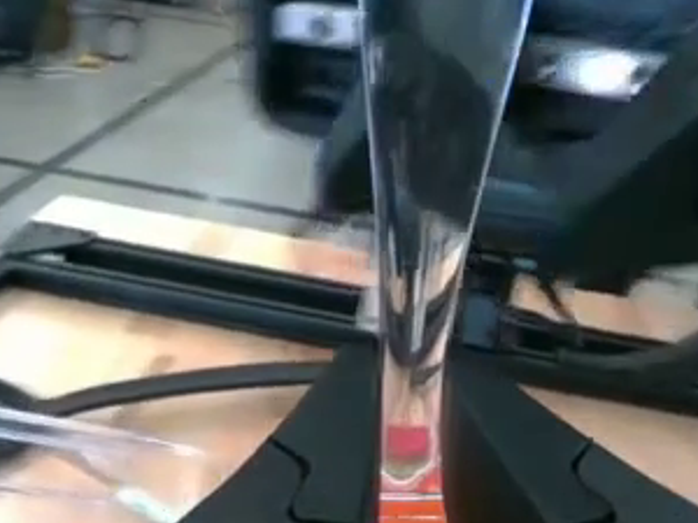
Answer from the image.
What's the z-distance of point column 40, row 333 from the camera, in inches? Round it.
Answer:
~21in.
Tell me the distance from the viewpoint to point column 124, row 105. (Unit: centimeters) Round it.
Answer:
~372cm.
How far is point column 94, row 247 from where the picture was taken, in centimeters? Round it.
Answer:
~63cm.
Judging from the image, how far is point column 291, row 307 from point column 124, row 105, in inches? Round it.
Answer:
~134in.
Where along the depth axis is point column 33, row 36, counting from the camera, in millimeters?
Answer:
~4069mm.
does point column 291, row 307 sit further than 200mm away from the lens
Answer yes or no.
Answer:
Yes.
